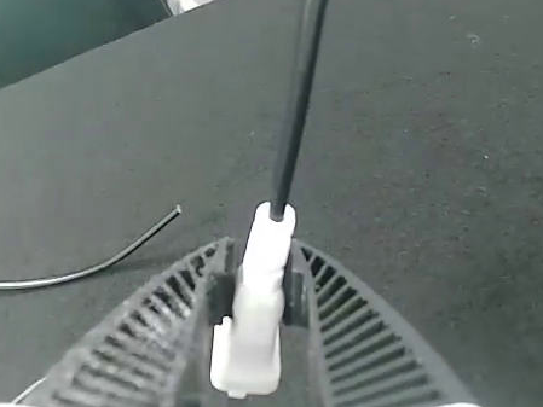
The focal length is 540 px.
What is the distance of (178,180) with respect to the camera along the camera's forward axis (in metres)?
0.282

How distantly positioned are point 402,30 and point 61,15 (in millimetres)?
477

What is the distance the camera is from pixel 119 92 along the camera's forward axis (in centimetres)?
35.1

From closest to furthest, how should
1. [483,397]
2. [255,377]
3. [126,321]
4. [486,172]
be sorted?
[126,321]
[255,377]
[483,397]
[486,172]

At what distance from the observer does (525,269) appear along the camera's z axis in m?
0.186

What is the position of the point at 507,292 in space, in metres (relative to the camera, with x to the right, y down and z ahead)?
(0.081, 0.031, 0.184)

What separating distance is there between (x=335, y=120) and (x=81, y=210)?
143mm

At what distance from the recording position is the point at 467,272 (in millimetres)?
194

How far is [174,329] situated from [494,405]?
4.56 inches

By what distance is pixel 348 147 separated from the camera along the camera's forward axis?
25.0 centimetres

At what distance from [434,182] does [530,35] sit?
93 millimetres

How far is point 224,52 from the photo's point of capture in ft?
1.089

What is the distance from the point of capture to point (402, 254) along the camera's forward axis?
0.209 m

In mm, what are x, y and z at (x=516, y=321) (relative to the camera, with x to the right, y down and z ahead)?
(81, 39, 178)

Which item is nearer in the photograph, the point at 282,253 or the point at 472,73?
the point at 282,253

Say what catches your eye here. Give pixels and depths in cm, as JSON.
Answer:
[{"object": "white two-prong plug", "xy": [250, 325], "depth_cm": 12.7}]

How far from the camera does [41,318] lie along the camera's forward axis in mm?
265

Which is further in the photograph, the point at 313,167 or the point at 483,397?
the point at 313,167
